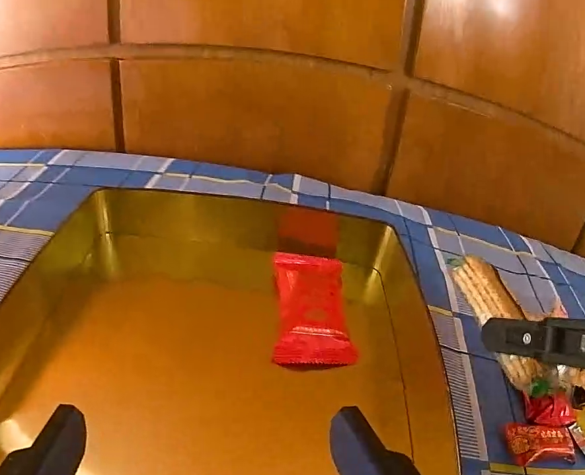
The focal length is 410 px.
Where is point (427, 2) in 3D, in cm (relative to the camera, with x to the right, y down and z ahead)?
(18.4, -29.9, 43.6)

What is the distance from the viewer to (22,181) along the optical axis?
1.489 feet

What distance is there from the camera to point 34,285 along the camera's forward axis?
247mm

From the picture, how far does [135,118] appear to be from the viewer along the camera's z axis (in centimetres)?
53.9

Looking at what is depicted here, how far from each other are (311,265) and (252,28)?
12.58 inches

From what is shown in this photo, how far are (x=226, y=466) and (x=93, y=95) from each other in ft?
1.74

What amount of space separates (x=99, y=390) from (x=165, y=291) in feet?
0.35

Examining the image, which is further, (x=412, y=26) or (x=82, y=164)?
(x=82, y=164)

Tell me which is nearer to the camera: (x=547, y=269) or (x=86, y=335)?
(x=86, y=335)

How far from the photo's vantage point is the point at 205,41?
481mm

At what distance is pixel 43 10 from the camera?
445 mm

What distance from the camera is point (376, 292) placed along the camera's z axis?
1.185 feet

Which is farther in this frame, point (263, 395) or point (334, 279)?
point (334, 279)

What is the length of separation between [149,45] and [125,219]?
0.912 feet

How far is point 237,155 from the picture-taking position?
56.5cm

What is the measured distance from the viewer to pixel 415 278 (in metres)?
0.30

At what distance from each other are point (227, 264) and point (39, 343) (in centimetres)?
17.4

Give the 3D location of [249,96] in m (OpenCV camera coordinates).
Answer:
(-0.050, -0.190, 0.521)

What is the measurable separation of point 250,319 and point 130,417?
12.1cm

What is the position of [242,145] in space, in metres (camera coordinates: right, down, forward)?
(-0.066, -0.130, 0.557)

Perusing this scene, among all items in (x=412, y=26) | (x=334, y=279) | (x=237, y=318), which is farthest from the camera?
(x=412, y=26)

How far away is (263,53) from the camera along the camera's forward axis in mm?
489

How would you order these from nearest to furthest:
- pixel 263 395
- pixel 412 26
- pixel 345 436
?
pixel 345 436 < pixel 263 395 < pixel 412 26
